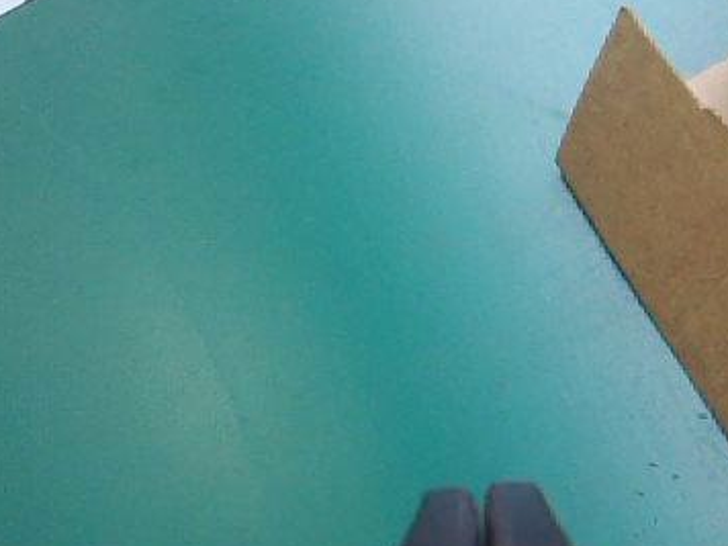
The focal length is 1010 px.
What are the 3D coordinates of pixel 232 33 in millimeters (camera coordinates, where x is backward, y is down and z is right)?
(-609, -140, -76)

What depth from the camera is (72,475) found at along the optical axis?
1.753 feet

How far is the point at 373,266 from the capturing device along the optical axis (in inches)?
20.21

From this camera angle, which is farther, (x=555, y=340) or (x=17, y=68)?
(x=17, y=68)

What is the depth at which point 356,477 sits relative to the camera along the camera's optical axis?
474 mm

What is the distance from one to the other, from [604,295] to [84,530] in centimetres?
28.1

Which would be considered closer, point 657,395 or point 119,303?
point 657,395

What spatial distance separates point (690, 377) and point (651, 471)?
0.148ft

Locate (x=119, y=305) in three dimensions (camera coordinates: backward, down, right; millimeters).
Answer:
(-565, 18, -131)

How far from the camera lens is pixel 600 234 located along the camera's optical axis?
1.543 feet

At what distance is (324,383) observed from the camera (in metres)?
0.50

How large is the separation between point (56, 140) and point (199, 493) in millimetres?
248

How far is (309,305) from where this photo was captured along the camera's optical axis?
519 mm

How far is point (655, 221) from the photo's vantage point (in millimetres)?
422

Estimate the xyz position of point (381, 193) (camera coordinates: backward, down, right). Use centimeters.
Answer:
(-52.8, -4.2, 0.9)

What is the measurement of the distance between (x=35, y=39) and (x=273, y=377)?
0.980 feet

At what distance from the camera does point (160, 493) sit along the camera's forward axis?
0.51 m

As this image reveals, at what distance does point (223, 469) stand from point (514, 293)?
166mm

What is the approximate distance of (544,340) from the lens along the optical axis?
46.3 cm

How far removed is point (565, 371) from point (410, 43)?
21.0 centimetres

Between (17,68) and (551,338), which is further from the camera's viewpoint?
(17,68)
